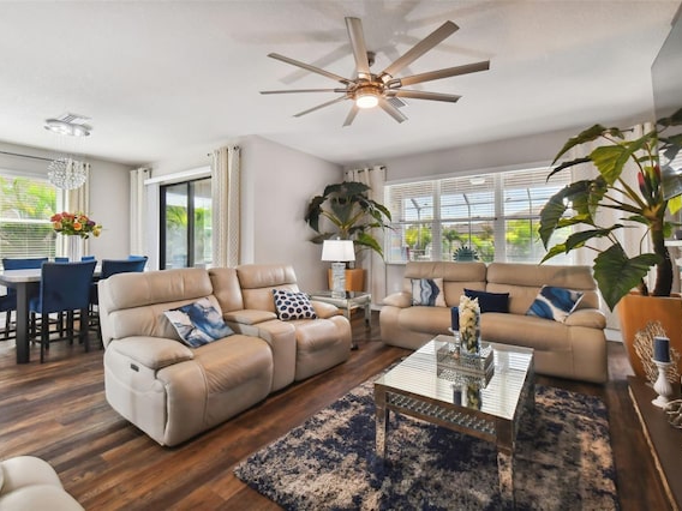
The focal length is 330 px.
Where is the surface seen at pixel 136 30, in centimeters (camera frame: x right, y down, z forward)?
(-137, -150, 215)

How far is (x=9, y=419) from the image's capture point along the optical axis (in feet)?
6.90

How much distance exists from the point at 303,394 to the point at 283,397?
0.16 meters

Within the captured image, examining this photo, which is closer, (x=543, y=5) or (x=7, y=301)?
(x=543, y=5)

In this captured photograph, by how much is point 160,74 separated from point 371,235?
380 centimetres

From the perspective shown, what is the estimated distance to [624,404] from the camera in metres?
2.50

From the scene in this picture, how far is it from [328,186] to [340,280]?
2.06 metres

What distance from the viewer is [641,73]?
294 centimetres

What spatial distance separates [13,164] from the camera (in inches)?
179

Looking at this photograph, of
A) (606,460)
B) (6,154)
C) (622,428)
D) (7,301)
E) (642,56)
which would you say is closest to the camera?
(606,460)

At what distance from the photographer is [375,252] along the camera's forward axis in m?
5.67

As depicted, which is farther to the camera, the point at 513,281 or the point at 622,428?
the point at 513,281

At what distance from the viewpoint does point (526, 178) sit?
181 inches

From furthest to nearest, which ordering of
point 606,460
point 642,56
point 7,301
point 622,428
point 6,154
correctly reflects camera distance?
point 6,154 > point 7,301 > point 642,56 > point 622,428 > point 606,460

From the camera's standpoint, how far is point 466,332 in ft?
7.00

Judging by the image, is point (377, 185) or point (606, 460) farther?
point (377, 185)

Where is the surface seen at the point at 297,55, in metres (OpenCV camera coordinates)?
(-0.34, -1.53, 2.52)

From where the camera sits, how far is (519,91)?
3233mm

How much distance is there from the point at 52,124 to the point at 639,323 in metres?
5.99

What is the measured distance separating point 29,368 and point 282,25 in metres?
3.70

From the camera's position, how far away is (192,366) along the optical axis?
1964 millimetres

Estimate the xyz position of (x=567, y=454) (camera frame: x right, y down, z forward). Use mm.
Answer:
(1240, 1095, 1897)

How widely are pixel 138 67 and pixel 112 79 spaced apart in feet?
1.28
